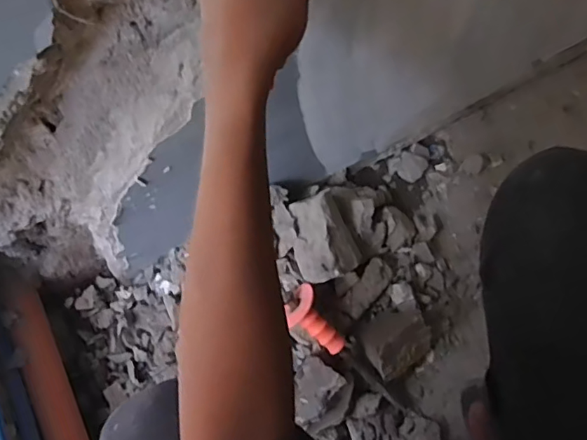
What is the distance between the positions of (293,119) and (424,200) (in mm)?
346

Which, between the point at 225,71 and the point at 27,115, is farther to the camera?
the point at 27,115

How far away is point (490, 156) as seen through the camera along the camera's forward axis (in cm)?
95.7

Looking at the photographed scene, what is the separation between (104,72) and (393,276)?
0.547 meters

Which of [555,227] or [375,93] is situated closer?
[555,227]

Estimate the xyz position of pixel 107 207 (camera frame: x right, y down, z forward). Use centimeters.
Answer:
(-23.5, -1.6, 64.8)

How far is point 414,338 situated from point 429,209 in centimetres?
24.0

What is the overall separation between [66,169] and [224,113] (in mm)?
368

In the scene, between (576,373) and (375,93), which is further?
(375,93)

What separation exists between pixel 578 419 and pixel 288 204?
0.467 meters

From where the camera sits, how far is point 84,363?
2.600 feet

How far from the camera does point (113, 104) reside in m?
0.553

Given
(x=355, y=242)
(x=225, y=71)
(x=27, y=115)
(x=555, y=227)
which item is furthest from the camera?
(x=355, y=242)

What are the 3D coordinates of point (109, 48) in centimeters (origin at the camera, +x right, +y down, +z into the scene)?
(-17.7, -16.5, 49.3)

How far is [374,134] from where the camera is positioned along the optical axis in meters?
0.843

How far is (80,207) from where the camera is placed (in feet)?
2.199

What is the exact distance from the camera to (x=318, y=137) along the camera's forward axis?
751 millimetres

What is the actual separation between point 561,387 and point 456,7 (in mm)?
441

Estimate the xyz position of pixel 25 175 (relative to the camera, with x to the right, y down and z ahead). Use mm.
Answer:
(-315, -52, 599)

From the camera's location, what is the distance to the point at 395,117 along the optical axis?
81.8cm

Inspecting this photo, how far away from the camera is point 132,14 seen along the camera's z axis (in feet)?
1.578

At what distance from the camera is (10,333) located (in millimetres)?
746

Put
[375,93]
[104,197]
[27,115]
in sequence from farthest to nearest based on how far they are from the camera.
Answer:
[375,93], [104,197], [27,115]
